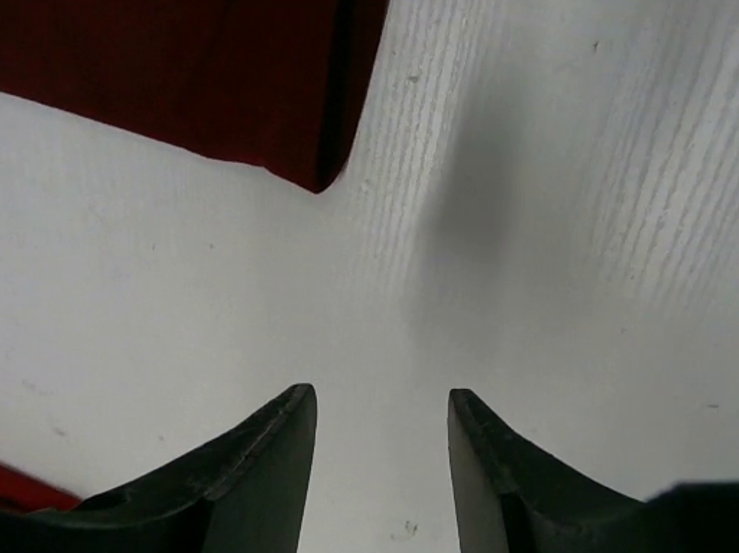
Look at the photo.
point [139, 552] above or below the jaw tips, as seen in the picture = below
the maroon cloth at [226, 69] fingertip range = 4.7 in
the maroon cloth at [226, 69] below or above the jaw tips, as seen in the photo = above
